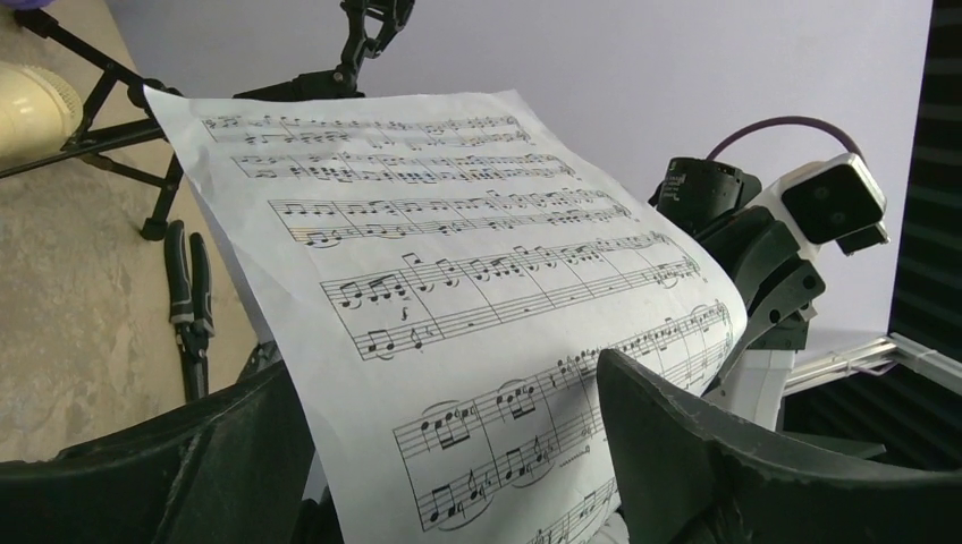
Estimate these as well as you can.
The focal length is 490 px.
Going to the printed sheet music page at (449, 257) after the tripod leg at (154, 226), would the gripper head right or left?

right

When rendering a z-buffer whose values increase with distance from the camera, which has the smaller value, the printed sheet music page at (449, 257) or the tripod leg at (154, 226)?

the printed sheet music page

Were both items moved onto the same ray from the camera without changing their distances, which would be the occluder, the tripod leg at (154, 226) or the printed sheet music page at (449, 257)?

the printed sheet music page

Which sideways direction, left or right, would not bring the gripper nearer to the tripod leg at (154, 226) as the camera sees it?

right

